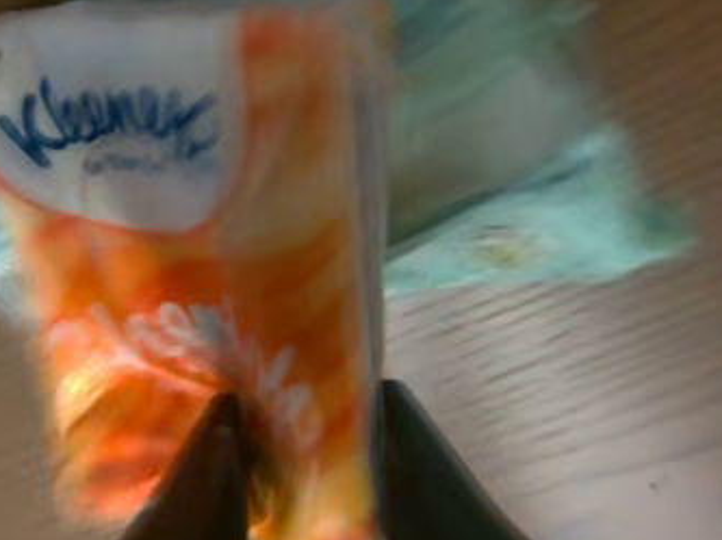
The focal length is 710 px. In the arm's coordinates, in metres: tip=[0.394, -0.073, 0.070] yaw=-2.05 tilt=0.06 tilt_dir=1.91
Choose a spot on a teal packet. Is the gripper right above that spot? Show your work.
Teal packet: at (523, 202)
Where the gripper would land: (310, 181)
Error right in the picture ≈ 0.036 m
Error up in the picture ≈ 0.019 m, after correcting for the viewing angle (in raw pixels, the point is below the landing spot)
Picture right, in the arm's axes = (cos(yaw), sin(yaw)) = (cos(-2.05), sin(-2.05)) = (-0.461, -0.887)
Picture up, in the arm's axes = (-sin(yaw), cos(yaw)) = (0.887, -0.461)
Move = error right × picture right + error up × picture up = 0.036 × (-0.461, -0.887) + 0.019 × (0.887, -0.461) = (0.000, -0.041) m
Goal = tip + move = (0.394, -0.073) + (0.000, -0.041) = (0.394, -0.114) m
Distance to move = √(0.000² + (-0.041)²) = 0.041 m
Lined up (within 0.02 m)? 0.041 ≥ 0.02, so no
